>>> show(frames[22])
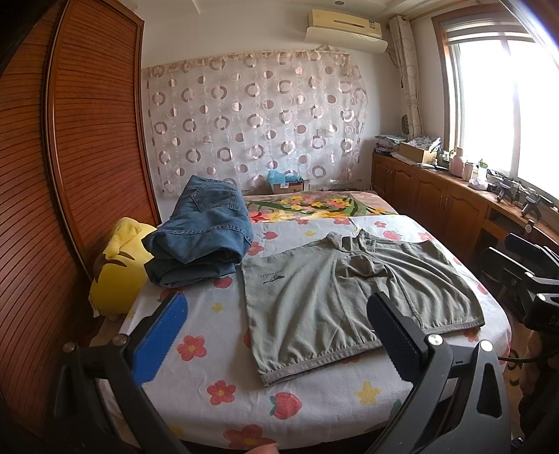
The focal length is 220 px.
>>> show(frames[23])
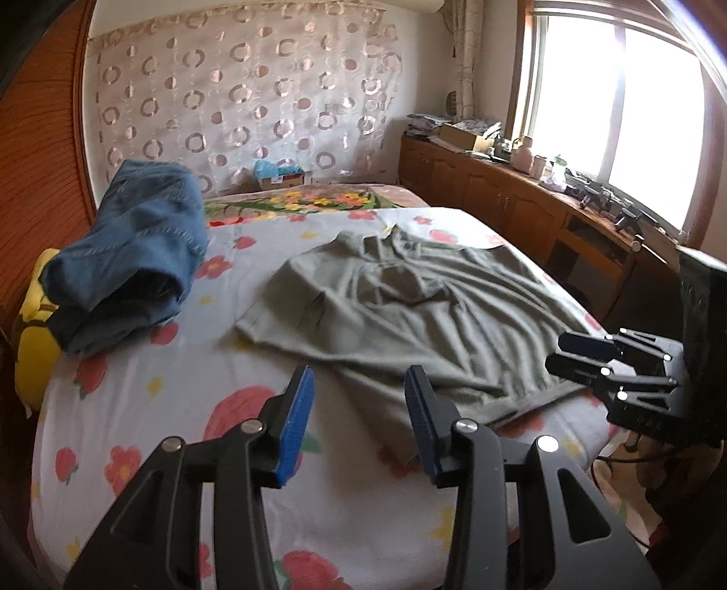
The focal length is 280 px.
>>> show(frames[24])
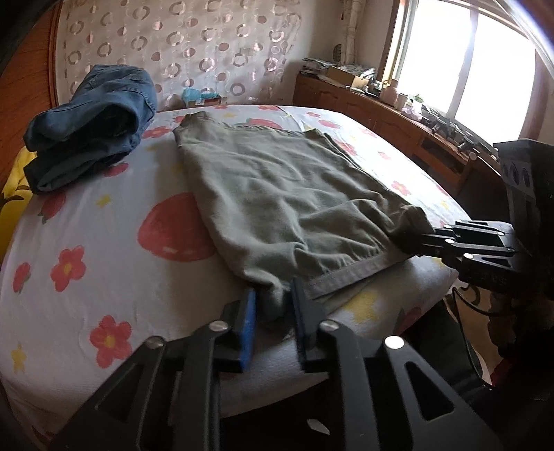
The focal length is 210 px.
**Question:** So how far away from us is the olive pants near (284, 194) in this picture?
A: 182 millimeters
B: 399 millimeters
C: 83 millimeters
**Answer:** A

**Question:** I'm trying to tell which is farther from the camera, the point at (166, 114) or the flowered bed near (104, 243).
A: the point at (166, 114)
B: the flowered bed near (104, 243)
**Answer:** A

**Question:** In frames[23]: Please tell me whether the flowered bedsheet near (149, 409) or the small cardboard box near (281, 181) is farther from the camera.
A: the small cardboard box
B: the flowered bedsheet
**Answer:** A

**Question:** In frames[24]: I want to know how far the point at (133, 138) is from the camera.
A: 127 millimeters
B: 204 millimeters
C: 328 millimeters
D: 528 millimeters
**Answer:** B

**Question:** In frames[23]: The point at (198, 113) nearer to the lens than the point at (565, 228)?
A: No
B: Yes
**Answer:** A

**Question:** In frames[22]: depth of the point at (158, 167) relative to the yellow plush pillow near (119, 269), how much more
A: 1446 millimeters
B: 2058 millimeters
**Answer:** A

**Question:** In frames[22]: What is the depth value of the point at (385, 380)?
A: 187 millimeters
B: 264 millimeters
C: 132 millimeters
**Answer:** A

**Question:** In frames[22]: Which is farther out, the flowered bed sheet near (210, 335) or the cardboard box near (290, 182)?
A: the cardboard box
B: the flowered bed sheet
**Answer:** A

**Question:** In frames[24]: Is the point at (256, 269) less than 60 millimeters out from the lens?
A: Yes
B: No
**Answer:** B

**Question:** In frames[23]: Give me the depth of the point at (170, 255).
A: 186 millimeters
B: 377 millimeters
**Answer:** A

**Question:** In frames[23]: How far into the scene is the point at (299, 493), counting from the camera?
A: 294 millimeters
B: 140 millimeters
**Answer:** B

